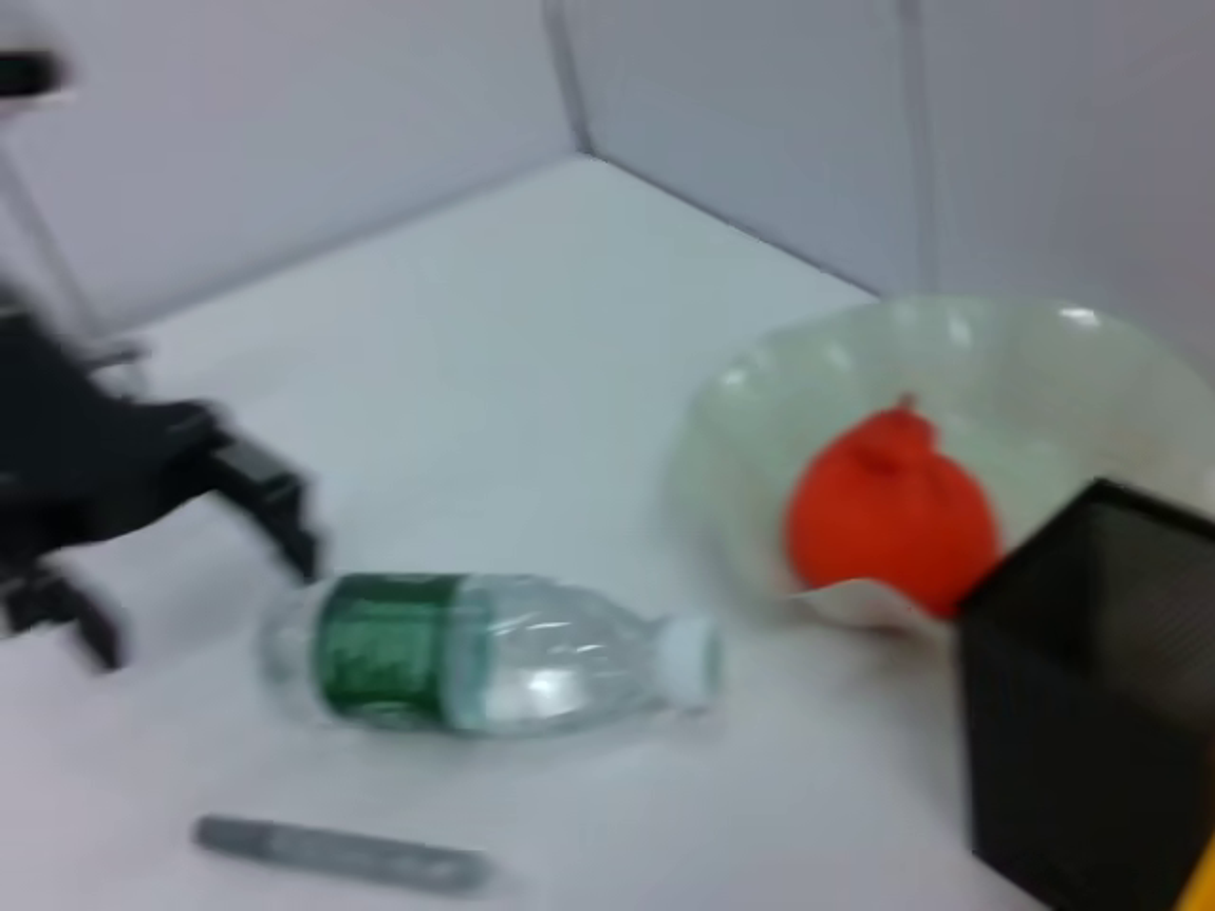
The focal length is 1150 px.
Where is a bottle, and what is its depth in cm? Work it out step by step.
Pixel: (500, 655)
Endpoints: (260, 652), (718, 658)
Size in the image = √((718 - 260)² + (658 - 652)²) = 458 px
Real size ≈ 17.7 cm
Distance from the camera = focal length × real size / size in the image = 1150 × 17.7 / 458 = 44.4 cm
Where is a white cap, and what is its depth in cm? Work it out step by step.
Pixel: (690, 644)
Endpoints: (686, 620), (691, 711)
Size in the image = √((691 - 686)² + (711 - 620)²) = 91 px
Real size ≈ 3.3 cm
Distance from the camera = focal length × real size / size in the image = 1150 × 3.3 / 91 = 41.7 cm
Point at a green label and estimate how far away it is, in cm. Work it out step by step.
Pixel: (382, 631)
Endpoints: (372, 721), (394, 575)
Size in the image = √((394 - 372)² + (721 - 575)²) = 148 px
Real size ≈ 5.5 cm
Distance from the camera = focal length × real size / size in the image = 1150 × 5.5 / 148 = 42.7 cm
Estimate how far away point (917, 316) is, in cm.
53.9
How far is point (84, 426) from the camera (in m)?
0.41
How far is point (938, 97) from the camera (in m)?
0.55
